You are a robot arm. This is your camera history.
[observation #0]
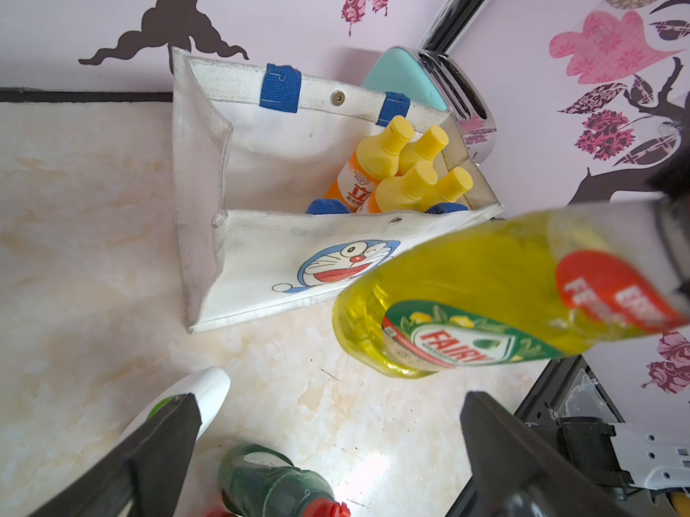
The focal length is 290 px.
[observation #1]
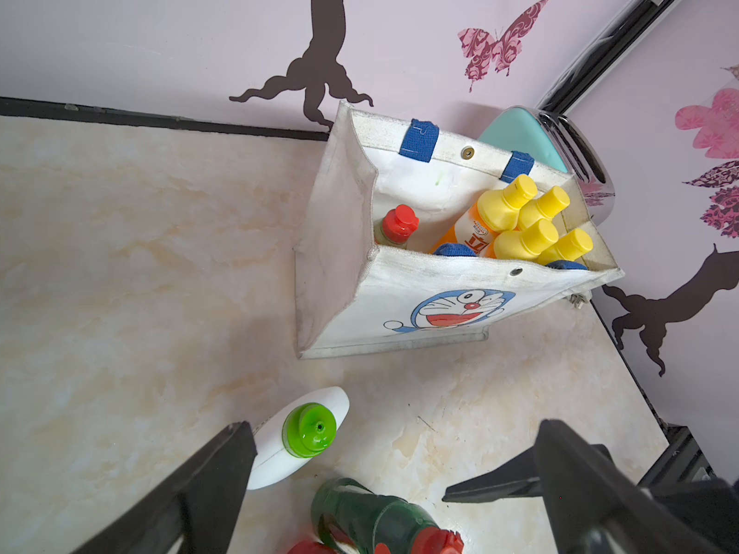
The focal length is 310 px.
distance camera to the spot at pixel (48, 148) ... 390 millimeters.
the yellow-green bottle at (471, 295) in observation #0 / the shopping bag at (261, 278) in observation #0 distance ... 200 millimeters.
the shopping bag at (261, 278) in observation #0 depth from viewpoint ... 273 millimeters.
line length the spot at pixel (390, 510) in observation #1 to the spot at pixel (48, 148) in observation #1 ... 520 millimeters.
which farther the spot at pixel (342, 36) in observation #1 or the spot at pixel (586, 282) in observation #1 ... The spot at pixel (342, 36) in observation #1.
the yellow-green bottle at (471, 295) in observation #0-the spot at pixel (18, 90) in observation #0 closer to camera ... The yellow-green bottle at (471, 295) in observation #0.
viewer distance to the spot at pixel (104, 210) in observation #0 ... 344 millimeters.
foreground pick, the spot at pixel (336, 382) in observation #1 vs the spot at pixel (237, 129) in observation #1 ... The spot at pixel (336, 382) in observation #1.
